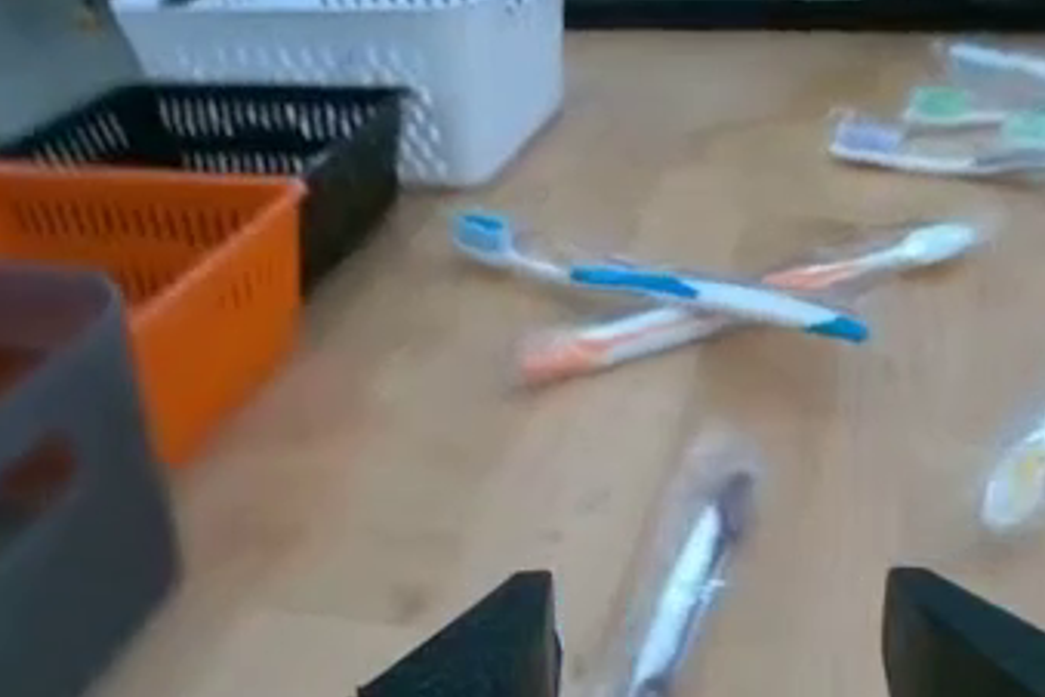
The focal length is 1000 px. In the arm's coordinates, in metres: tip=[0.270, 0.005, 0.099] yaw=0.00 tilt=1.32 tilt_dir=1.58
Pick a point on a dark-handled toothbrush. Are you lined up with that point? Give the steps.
Dark-handled toothbrush: pixel (670, 590)
Going straight down, the gripper lands: below the picture
Gap right in the picture ≈ -0.003 m
Gap up in the picture ≈ 0.110 m
Picture right, in the arm's axes = (cos(yaw), sin(yaw)) = (cos(0.00), sin(0.00)) = (1.000, 0.000)
Picture up, in the arm's axes = (-sin(yaw), cos(yaw)) = (0.000, 1.000)
Move = gap right × picture right + gap up × picture up = -0.003 × (1.000, 0.000) + 0.110 × (0.000, 1.000) = (-0.003, 0.110) m
Target = tip + move = (0.270, 0.005) + (-0.003, 0.110) = (0.267, 0.115) m
Length of the move = √((-0.003)² + 0.110²) = 0.110 m
Lined up (within 0.02 m)? 0.110 ≥ 0.02, so no
